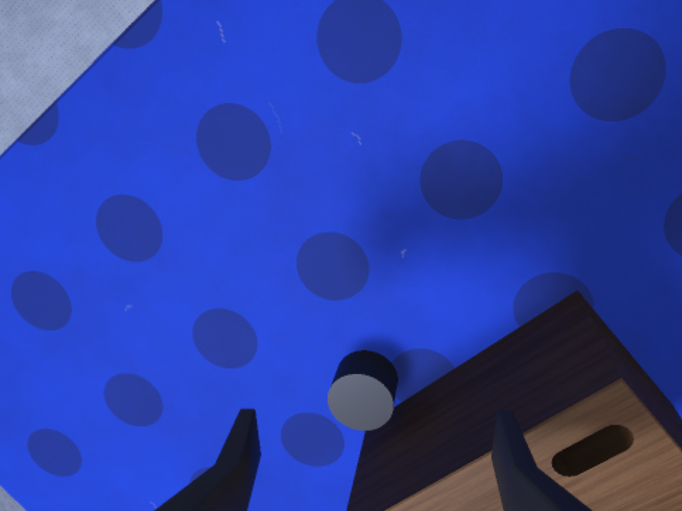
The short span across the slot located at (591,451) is 1 cm.
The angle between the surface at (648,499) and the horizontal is 0°.
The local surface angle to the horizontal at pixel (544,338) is 90°.
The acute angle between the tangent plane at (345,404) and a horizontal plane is 0°.
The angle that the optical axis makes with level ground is 64°.
